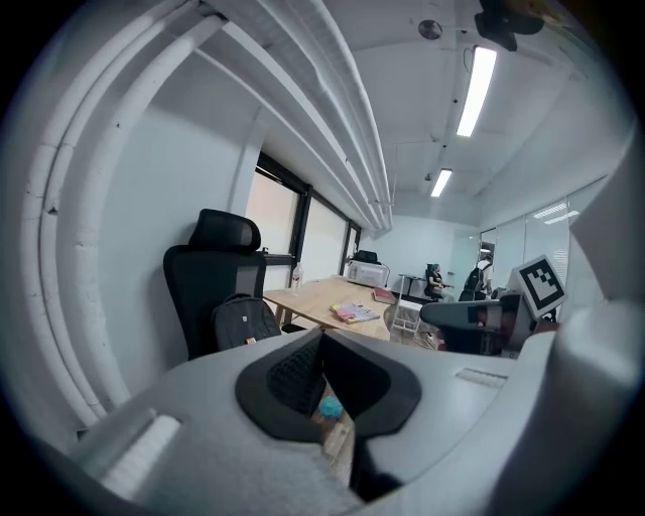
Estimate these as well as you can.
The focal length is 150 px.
What's the depth to the bag at column 246, row 320 (meters)?
About 0.63 meters.
distance camera the spot at pixel column 405, row 168
Give it in meters.
About 3.10 meters.
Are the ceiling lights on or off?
Switched on
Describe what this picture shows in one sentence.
A wide-angle view from a gripper shows a white office with a wooden table, black mesh chairs, large windows, white ceiling pipes and a person sitting in the background.
how far away is the spot at pixel column 432, row 143 from the camera in this shot
Give it in meters.
About 2.06 meters.
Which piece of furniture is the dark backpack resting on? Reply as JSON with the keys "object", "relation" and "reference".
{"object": "dark backpack", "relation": "on", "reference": "black office chair"}
